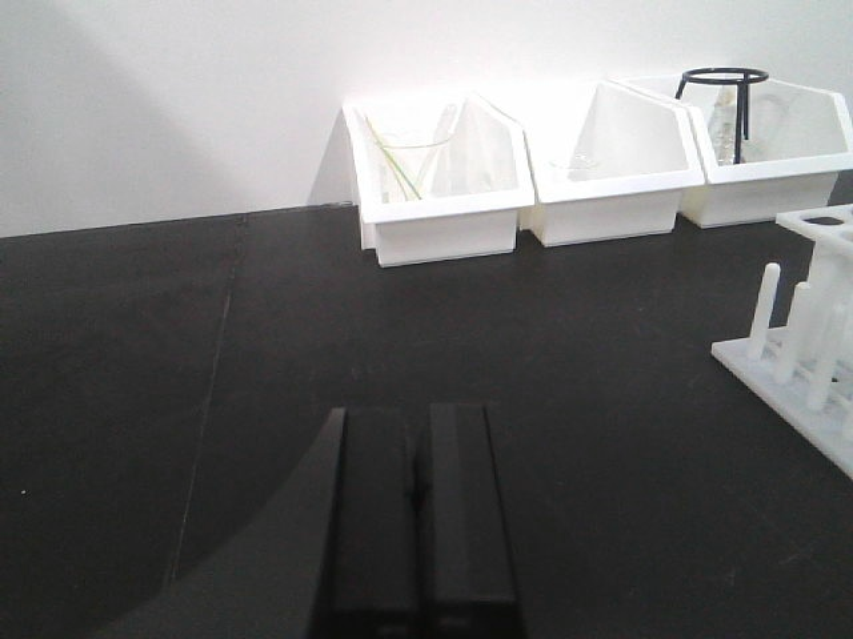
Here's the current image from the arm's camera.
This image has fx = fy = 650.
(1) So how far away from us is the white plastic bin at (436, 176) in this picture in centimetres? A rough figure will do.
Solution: 76 centimetres
